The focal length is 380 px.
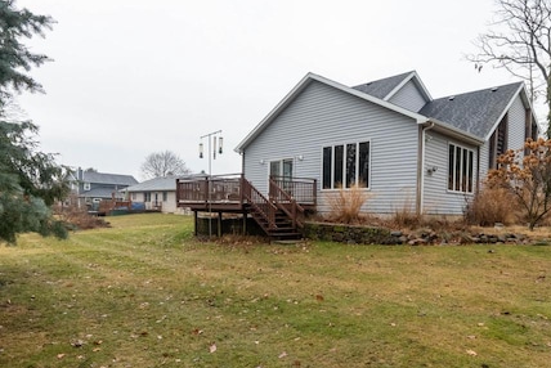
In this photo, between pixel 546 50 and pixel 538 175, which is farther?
pixel 546 50

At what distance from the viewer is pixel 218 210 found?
13751 millimetres

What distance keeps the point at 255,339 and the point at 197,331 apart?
796mm

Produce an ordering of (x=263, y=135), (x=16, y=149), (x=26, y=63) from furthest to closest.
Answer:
(x=263, y=135)
(x=26, y=63)
(x=16, y=149)

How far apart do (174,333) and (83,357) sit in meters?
0.93

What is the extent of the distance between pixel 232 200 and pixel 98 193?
58.5m

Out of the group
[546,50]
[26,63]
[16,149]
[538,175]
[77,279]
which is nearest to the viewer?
[16,149]

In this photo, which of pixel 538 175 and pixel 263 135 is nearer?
pixel 538 175

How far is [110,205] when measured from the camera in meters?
40.1

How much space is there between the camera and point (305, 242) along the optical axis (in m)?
11.9

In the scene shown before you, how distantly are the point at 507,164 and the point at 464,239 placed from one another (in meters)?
4.04

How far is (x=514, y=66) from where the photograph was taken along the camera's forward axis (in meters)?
24.7

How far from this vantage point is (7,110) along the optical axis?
18.4 ft

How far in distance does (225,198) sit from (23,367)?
32.6ft

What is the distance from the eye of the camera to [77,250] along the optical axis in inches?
469

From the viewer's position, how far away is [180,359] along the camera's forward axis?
12.2ft

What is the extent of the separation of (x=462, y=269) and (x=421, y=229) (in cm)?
341

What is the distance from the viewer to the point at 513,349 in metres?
3.55

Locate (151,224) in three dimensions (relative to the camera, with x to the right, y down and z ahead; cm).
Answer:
(-813, 279, 2626)

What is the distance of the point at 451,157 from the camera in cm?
1314

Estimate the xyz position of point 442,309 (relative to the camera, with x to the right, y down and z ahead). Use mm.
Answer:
(2306, 1732, 4882)

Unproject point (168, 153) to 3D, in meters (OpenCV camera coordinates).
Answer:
(-18.48, -5.04, 70.11)

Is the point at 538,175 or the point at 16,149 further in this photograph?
the point at 538,175
